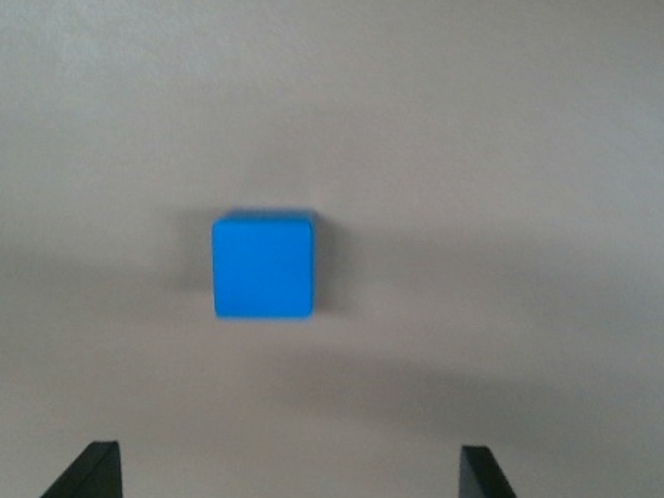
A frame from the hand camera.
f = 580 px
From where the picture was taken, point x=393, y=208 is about 33 centimeters away.
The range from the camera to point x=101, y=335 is 34 centimeters.
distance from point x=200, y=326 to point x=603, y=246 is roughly 24 centimeters
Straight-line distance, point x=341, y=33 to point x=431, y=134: 7 centimeters.
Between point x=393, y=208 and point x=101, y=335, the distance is 19 centimeters.
